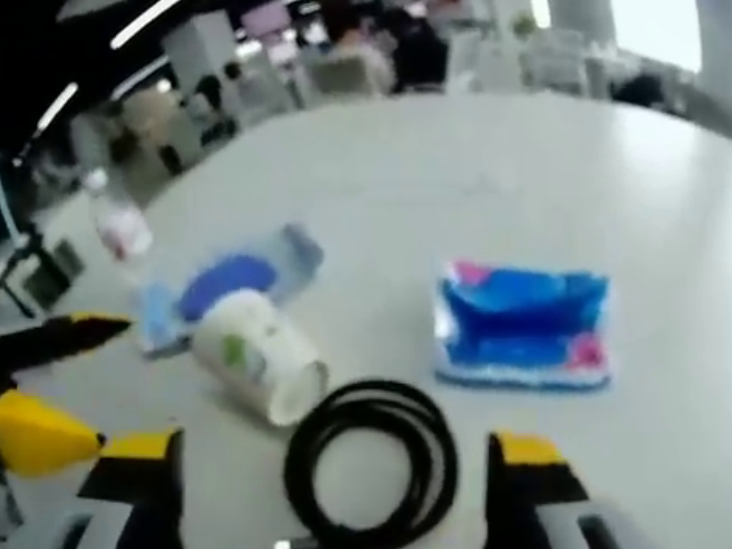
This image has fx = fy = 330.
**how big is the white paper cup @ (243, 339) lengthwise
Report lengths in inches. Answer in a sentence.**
Tip to tip, the white paper cup @ (243, 339) measures about 3.8 in.

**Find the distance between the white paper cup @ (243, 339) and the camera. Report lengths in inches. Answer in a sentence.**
From where the picture was taken, the white paper cup @ (243, 339) is about 7.7 in away.

